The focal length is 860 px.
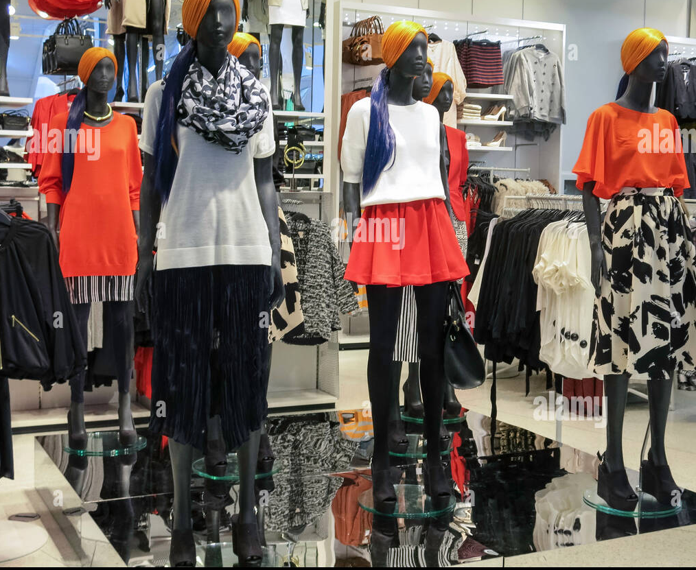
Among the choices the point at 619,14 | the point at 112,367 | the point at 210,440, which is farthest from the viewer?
the point at 619,14

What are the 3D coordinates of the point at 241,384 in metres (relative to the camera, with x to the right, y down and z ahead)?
(-0.31, 0.29, 2.56)

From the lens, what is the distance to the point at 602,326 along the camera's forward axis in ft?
10.4

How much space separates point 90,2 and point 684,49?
7.06 m

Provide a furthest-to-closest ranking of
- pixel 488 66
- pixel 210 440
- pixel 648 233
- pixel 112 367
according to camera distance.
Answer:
pixel 488 66
pixel 112 367
pixel 210 440
pixel 648 233

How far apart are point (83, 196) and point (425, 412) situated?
200cm

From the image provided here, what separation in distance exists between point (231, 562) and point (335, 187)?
4908mm

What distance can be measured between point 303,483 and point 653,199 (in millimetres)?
1750

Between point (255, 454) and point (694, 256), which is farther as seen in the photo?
point (694, 256)

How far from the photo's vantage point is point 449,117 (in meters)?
7.56

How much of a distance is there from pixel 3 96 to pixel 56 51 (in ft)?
1.75

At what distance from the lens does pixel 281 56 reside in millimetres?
6138

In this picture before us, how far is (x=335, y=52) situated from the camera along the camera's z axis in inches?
312

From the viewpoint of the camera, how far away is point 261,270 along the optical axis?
2555 mm

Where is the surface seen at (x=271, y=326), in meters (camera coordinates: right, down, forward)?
(-0.34, 0.18, 3.79)

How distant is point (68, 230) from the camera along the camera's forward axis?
4.12m

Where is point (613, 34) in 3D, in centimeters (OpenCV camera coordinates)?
(317, -298, 1012)

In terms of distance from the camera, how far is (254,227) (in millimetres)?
2494

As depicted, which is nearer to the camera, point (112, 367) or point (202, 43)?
point (202, 43)

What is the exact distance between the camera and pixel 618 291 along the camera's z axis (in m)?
3.14

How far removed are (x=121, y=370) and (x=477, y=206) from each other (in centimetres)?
377

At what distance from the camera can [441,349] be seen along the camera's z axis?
3103 millimetres
